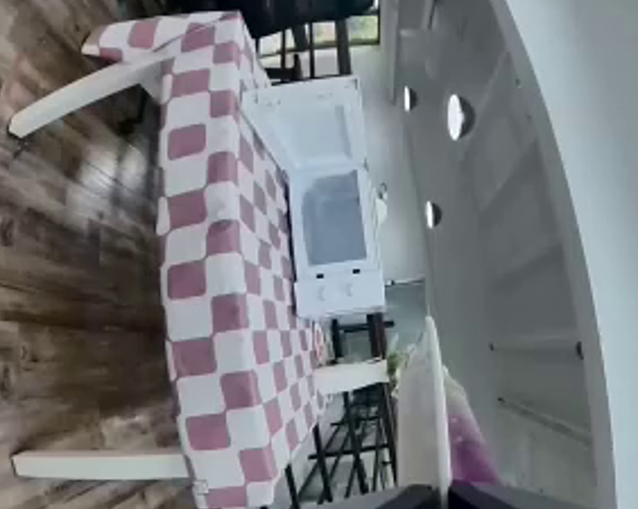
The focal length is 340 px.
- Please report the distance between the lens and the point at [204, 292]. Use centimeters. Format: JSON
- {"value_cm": 62.1}
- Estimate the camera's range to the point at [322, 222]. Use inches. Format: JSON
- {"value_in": 40.0}
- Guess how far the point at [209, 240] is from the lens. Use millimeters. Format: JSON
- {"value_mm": 639}
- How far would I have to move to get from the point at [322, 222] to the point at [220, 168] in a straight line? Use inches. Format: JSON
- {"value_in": 16.0}
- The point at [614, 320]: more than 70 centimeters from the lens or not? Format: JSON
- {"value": true}
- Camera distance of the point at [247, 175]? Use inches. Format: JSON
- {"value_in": 30.0}
